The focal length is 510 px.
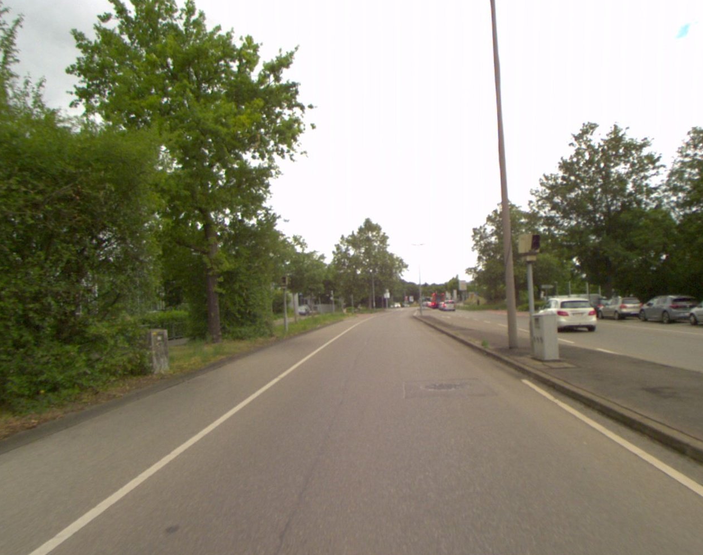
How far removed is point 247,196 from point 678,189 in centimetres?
3334

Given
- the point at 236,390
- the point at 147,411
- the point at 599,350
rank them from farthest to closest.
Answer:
the point at 599,350, the point at 236,390, the point at 147,411

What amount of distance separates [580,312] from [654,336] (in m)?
2.94

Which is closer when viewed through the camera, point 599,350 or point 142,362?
point 142,362

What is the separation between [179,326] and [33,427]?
22.6 m

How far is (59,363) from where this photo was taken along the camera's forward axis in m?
8.11

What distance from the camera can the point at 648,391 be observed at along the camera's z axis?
8.03 metres

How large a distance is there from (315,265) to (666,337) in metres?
23.3

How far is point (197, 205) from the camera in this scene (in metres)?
18.4

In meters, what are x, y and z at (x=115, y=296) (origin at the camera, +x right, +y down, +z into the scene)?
(-4.63, 0.41, 10.53)

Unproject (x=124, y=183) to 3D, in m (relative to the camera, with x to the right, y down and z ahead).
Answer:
(-3.74, -1.54, 8.93)

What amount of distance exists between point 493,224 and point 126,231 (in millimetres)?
74800

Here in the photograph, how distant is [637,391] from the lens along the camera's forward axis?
26.5 feet

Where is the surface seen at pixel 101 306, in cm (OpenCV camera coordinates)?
(-468, 58, 1002)

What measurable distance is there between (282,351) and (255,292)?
3.47m

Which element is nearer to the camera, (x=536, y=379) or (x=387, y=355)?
(x=536, y=379)

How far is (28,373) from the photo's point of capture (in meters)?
7.15

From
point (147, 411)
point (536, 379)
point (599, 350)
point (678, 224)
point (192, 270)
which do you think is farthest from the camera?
point (678, 224)

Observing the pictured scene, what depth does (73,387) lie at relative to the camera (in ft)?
26.8

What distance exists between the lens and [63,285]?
852 cm

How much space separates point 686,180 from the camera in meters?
36.7

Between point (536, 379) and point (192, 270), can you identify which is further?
point (192, 270)

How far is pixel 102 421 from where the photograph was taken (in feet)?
25.9
